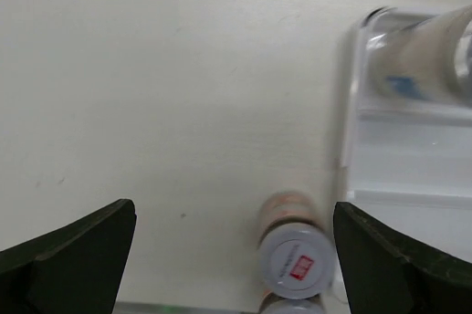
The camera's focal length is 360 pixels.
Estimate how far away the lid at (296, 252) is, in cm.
29.3
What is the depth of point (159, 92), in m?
0.35
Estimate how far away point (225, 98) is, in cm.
34.5
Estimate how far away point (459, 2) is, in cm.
31.4
